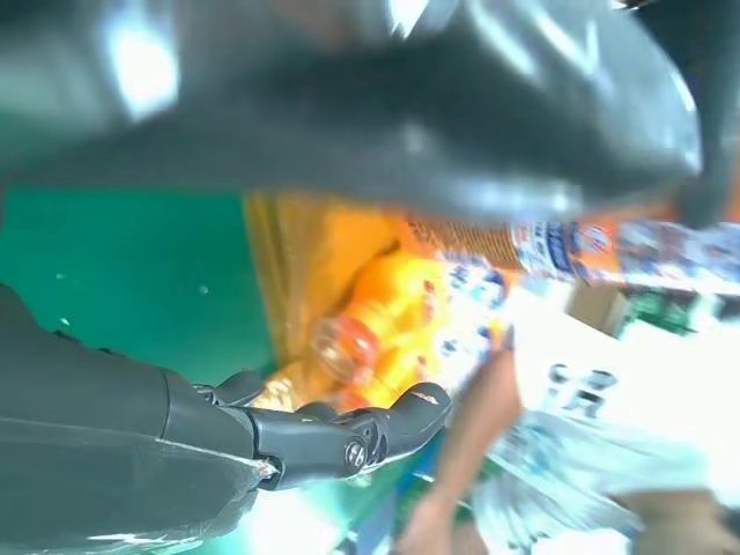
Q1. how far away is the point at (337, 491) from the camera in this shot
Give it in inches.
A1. Maybe 27.0 in.

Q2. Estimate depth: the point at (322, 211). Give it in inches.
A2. 16.2 in.

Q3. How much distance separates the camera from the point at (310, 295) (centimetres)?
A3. It's 44.1 cm away.

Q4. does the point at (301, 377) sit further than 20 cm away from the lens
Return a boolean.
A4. true

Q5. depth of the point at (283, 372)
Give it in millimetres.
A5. Roughly 458 mm from the viewpoint.

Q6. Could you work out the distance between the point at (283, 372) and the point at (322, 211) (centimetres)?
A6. That's roughly 15.7 cm.

